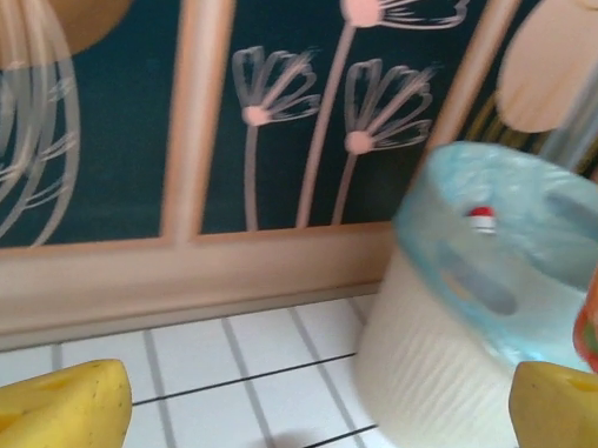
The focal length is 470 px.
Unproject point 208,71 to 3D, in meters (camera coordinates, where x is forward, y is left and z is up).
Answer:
(0.457, 0.088, 0.151)

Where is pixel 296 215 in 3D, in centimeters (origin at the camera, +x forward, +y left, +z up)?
(62.9, 0.3, 1.1)

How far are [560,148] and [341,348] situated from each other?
485 millimetres

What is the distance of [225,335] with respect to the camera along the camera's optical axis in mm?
609

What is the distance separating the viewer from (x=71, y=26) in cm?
38.8

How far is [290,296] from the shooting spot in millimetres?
696

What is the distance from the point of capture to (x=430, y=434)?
19.77 inches

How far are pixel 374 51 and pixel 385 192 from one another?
0.709ft

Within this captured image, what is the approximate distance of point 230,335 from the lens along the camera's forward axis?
61.1 centimetres

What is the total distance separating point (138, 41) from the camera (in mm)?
416

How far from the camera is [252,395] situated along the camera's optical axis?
55.0 centimetres

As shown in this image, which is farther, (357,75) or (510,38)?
(510,38)

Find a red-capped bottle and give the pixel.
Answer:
[480, 220]

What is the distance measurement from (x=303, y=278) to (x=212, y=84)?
346 millimetres

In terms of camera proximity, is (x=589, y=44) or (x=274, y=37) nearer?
(x=274, y=37)

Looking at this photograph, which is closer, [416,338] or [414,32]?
[416,338]

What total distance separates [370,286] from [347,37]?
40.8 centimetres

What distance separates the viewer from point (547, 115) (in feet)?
2.32
